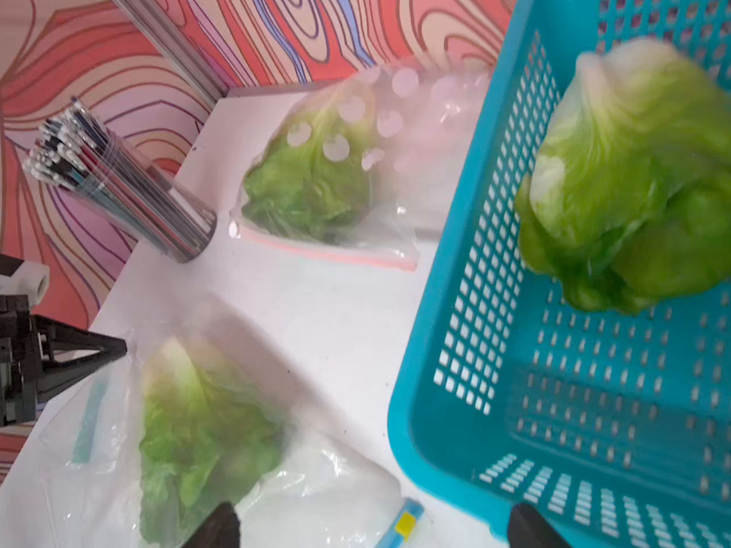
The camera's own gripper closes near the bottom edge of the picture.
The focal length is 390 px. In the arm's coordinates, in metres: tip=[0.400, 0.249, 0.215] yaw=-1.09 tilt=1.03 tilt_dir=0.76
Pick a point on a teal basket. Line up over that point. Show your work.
Teal basket: at (718, 436)
Where the gripper would land: (498, 532)
Error right in the picture ≈ 0.130 m
Error up in the picture ≈ 0.046 m
Picture right, in the arm's axes = (cos(yaw), sin(yaw)) = (cos(-1.09), sin(-1.09)) = (0.462, -0.887)
Picture up, in the arm's axes = (-sin(yaw), cos(yaw)) = (0.887, 0.462)
Move = error right * picture right + error up * picture up = 0.130 * (0.462, -0.887) + 0.046 * (0.887, 0.462) = (0.101, -0.094) m
Target = tip + move = (0.400, 0.249) + (0.101, -0.094) = (0.501, 0.155) m
Distance to move = sqrt(0.101^2 + (-0.094)^2) = 0.138 m
Lined up already (within 0.02 m)? 0.138 >= 0.02, so no
